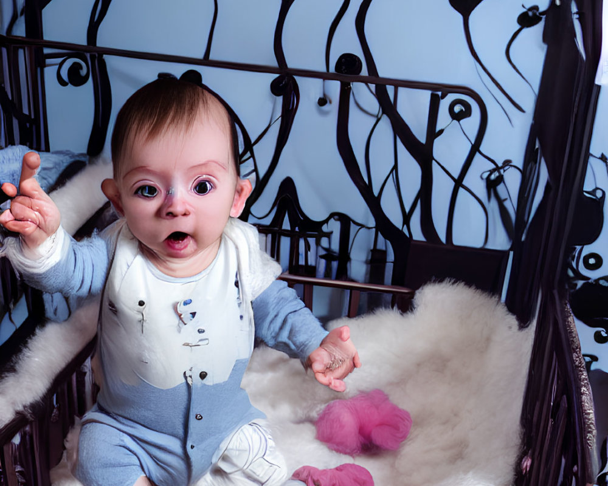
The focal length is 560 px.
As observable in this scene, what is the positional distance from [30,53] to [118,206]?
25 centimetres

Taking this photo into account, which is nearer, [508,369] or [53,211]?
[53,211]

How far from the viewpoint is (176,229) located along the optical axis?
0.55m

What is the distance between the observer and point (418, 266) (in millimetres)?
809

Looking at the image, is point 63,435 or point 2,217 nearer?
point 2,217

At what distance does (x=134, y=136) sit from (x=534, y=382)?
567 mm

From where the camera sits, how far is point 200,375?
2.02 feet

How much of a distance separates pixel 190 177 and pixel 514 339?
19.4 inches

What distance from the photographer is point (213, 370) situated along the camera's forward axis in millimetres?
624

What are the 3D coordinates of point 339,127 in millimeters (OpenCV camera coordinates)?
(46, -150, 734)

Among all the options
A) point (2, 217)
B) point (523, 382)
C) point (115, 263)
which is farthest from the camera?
point (523, 382)

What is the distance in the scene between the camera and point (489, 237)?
79 cm

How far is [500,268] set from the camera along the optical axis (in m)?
0.79

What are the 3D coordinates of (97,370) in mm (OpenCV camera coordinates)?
(-245, 152, 667)

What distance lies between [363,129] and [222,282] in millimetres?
279

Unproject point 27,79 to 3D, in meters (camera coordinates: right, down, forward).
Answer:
(-0.34, -0.20, 0.68)

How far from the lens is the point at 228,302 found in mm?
627

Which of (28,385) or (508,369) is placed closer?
(28,385)

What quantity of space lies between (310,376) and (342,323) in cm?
9

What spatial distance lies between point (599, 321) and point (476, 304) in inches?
6.3

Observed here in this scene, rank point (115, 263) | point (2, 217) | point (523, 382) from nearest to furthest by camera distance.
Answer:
1. point (2, 217)
2. point (115, 263)
3. point (523, 382)

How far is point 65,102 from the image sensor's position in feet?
2.27

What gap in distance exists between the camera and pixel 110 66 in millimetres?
681
